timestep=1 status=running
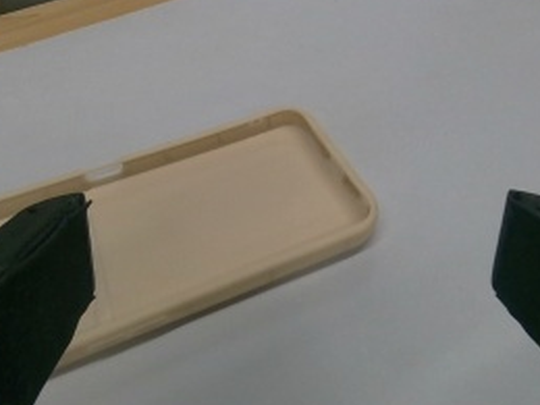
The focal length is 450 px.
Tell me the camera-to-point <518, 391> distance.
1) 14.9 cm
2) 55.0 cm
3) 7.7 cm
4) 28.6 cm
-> 1
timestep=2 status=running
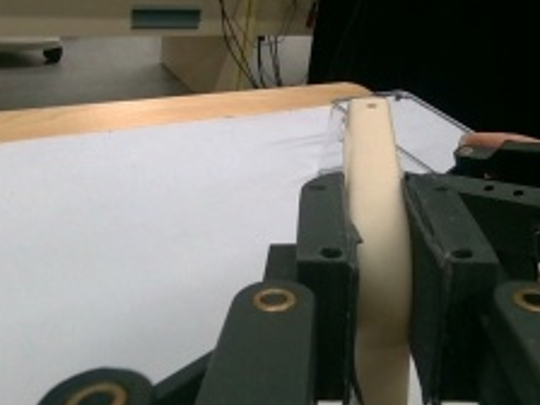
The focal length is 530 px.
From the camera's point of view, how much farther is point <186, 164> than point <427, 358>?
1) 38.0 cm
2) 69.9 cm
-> 1
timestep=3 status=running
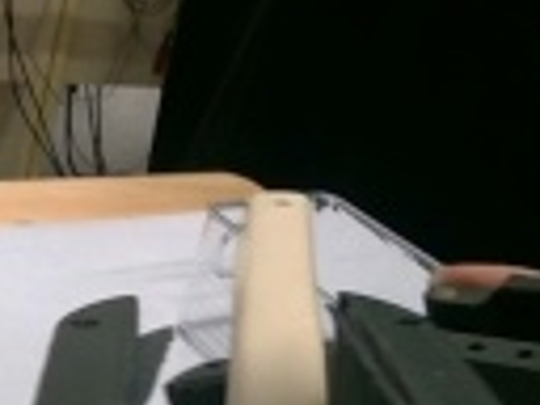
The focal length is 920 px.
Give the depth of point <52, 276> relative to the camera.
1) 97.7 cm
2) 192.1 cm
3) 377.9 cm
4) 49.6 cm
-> 4
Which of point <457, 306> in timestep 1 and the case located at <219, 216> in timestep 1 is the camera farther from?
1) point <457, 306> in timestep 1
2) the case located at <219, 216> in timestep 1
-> 2
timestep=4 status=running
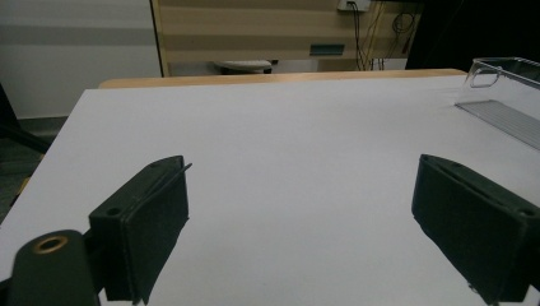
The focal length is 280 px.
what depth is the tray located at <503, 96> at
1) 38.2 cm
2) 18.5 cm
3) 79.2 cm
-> 1
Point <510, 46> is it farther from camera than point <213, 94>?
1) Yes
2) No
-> 1
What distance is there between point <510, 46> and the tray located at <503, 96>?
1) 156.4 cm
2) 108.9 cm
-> 2
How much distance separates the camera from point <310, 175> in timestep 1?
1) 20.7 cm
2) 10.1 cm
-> 1
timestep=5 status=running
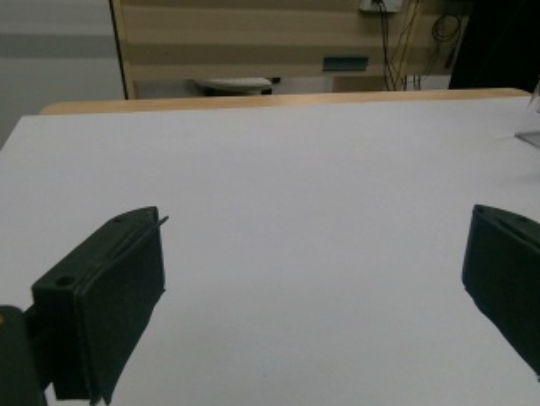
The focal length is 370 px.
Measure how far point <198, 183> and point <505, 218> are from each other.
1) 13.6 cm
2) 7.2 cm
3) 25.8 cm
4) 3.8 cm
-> 3
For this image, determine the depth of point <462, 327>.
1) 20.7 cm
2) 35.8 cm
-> 1
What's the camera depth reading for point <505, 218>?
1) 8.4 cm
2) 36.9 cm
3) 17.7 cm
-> 1
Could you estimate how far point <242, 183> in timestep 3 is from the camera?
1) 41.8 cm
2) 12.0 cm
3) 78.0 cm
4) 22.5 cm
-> 3
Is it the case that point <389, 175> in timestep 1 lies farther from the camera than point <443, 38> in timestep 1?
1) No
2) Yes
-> 1
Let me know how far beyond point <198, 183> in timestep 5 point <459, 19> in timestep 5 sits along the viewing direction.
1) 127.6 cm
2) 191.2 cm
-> 1
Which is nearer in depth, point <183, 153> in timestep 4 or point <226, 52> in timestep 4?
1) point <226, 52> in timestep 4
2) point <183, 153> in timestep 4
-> 2
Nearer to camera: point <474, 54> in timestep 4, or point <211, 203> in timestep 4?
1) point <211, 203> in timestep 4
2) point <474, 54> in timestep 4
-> 1
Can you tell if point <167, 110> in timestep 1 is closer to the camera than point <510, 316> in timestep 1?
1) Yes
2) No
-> 2
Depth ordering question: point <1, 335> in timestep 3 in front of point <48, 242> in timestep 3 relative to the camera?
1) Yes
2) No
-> 1
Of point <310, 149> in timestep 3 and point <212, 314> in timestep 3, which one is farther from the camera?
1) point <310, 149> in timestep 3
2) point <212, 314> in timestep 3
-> 1
